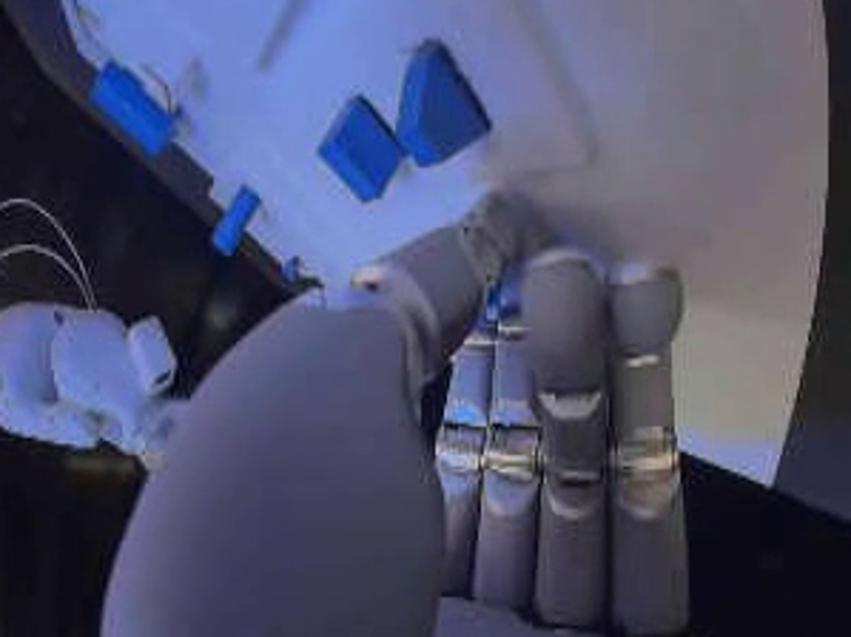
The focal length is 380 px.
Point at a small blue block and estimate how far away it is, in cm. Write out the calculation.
Location: (439, 115)
Opposite edges: (407, 68), (459, 153)
Size in pixels = √((459 − 407)² + (153 − 68)²) = 100 px
Real size ≈ 2.0 cm
Distance = focal length × real size / size in pixels = 380 × 2.0 / 100 = 7.6 cm
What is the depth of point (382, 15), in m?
0.076
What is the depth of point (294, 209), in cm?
22.5
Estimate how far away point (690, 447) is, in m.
0.163
